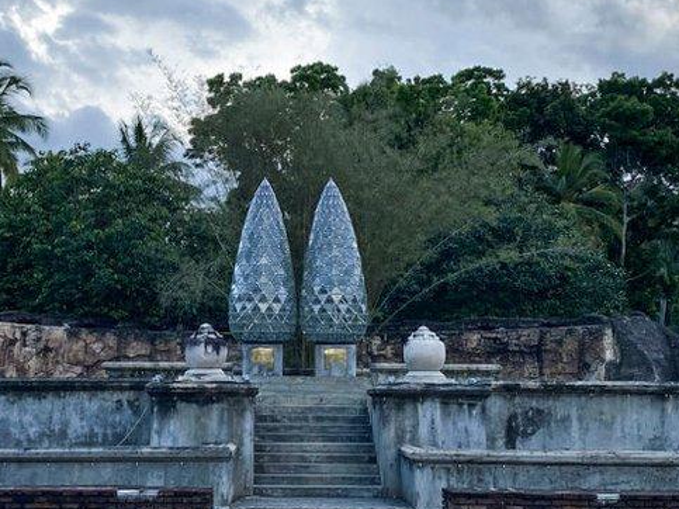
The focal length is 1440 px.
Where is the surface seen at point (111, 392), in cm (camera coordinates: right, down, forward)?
(-399, 244, 2511)

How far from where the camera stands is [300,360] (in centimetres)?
3574

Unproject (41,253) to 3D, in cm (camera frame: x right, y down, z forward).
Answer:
(-879, -2, 4208)

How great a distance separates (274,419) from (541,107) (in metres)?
37.7

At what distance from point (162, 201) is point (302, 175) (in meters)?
4.54

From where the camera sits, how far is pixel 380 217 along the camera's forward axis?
40.3m

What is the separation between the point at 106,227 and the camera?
138ft

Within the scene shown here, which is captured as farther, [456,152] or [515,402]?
[456,152]

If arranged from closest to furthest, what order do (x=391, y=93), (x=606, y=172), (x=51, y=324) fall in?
(x=51, y=324)
(x=391, y=93)
(x=606, y=172)

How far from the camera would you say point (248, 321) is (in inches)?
1116

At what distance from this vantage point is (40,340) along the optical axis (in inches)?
1346

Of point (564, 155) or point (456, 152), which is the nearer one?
point (456, 152)

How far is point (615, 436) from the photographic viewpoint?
990 inches

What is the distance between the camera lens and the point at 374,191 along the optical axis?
1587 inches

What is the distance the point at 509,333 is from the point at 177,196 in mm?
12378

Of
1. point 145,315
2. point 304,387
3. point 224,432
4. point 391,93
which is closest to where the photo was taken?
point 224,432

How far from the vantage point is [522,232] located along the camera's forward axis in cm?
4419

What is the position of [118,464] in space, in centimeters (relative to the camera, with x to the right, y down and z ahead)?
(-274, 262, 1778)

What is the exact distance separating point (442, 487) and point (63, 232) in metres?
25.3

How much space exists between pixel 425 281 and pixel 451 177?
343 cm

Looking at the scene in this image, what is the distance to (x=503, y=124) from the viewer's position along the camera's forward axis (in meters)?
58.1

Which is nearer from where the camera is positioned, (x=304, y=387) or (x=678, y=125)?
(x=304, y=387)

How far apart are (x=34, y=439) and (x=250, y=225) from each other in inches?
252
